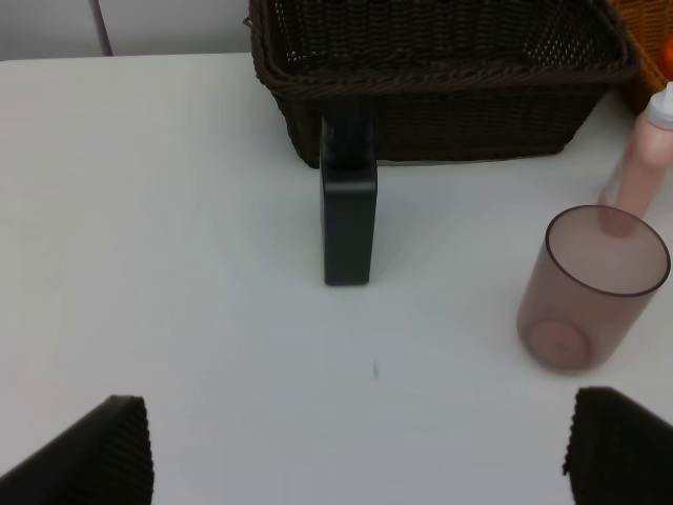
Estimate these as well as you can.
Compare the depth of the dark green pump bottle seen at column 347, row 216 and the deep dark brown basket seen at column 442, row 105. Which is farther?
The deep dark brown basket
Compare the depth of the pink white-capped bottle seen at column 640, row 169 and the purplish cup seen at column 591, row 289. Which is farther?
The pink white-capped bottle
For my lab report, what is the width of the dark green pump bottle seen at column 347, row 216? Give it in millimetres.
Approximately 33 mm
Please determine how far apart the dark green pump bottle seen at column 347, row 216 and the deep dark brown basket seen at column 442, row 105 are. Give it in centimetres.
Approximately 14.2 cm
